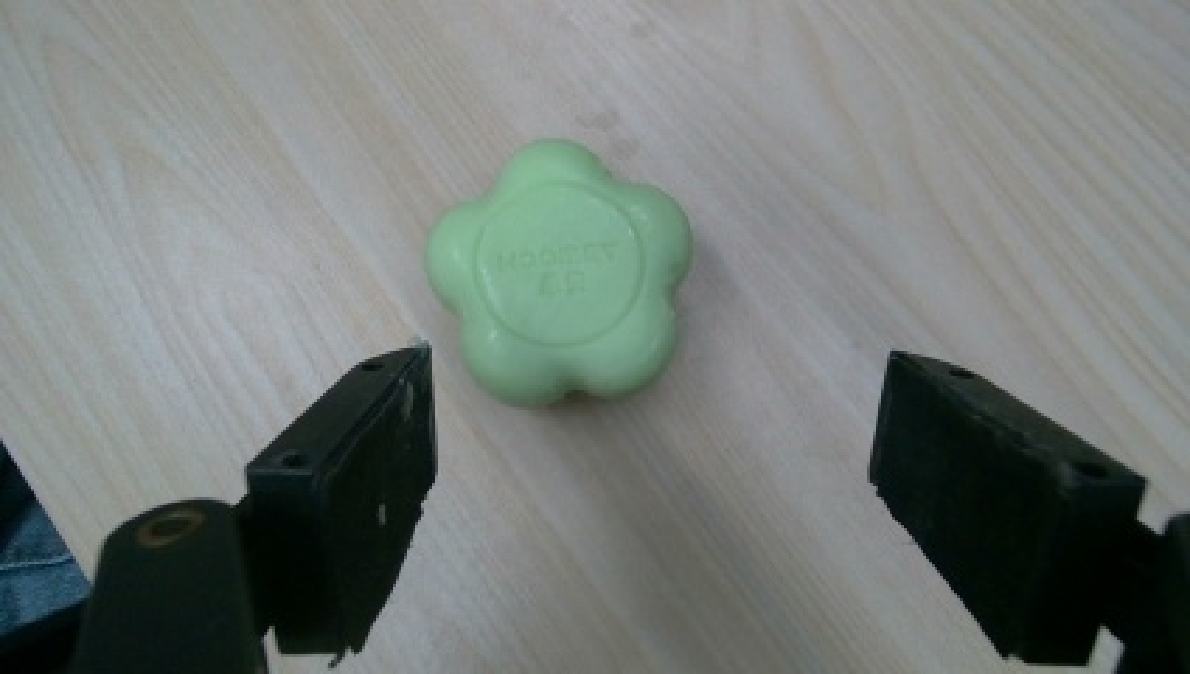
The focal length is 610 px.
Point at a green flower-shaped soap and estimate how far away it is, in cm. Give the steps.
Position in the image: (559, 254)
Edges: (430, 272), (686, 272)
Size in the image = 686 - 430 = 256 px
Actual size: about 6.0 cm
Distance from the camera = focal length * actual size / size in the image = 610 * 6.0 / 256 = 14.3 cm
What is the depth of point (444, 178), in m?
0.18
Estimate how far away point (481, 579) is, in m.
0.16
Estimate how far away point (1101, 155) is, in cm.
18.4
